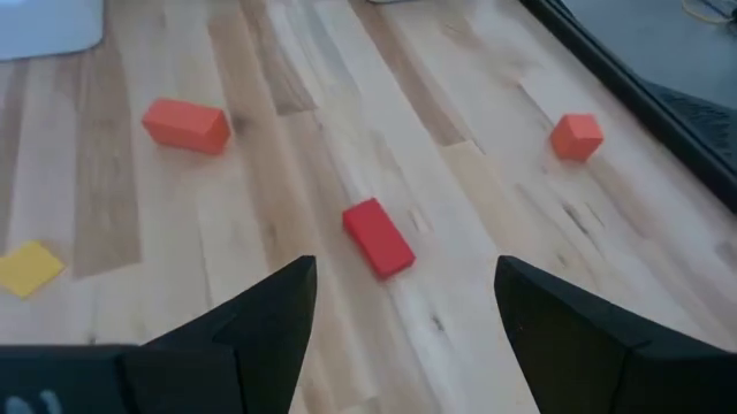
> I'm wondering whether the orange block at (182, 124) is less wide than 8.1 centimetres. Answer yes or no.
yes
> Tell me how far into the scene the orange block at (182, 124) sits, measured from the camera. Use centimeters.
about 31.3 centimetres
